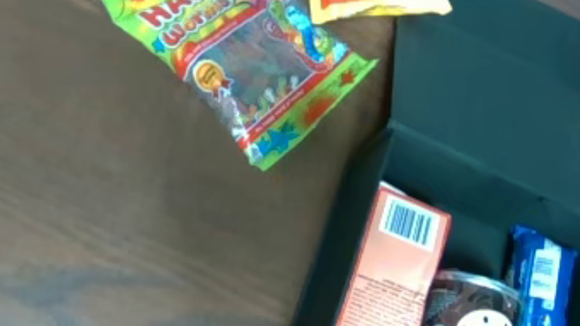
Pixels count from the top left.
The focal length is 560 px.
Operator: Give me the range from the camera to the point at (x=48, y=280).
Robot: I'd say 0.365 meters.
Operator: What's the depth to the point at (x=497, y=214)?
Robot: Approximately 0.441 meters.
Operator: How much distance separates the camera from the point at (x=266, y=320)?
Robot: Somewhere near 0.397 meters.
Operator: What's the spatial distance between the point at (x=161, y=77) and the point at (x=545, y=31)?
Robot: I get 0.364 meters.
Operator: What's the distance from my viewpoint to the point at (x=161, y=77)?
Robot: Depth: 0.433 meters.
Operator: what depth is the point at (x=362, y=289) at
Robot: Close to 0.368 meters.
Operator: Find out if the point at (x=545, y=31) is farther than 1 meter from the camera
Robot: No
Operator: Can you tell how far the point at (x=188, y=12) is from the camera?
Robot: Depth: 0.428 meters.
